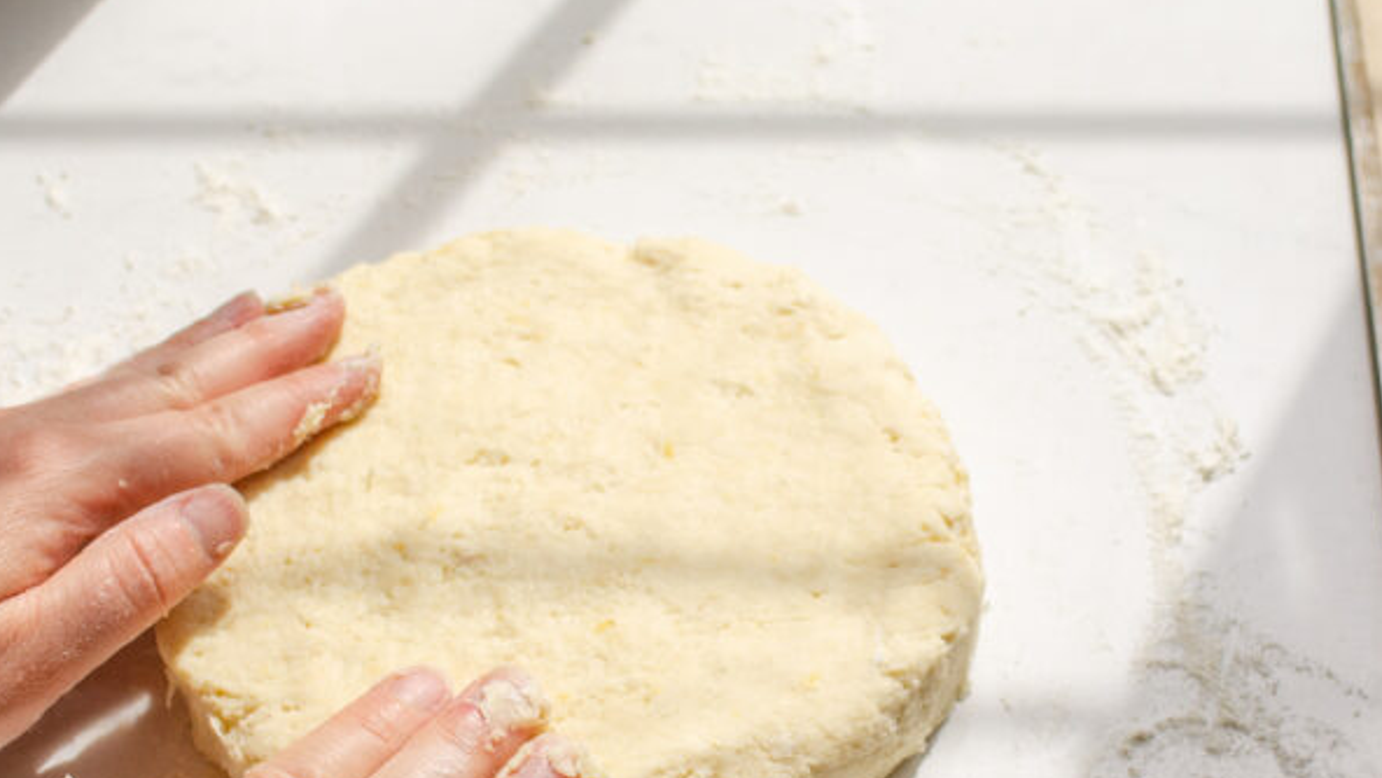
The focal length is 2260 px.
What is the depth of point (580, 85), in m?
0.66
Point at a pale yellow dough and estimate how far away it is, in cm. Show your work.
Position in the image: (612, 540)
Endpoints: (255, 503), (979, 568)
Apparent size = sqrt((979 - 255)^2 + (568 - 503)^2) = 727 px
Physical size: about 17.0 cm
Distance from the camera = focal length * physical size / apparent size = 2260 * 17.0 / 727 = 52.8 cm
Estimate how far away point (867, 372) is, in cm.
55.5
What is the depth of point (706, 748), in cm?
49.7
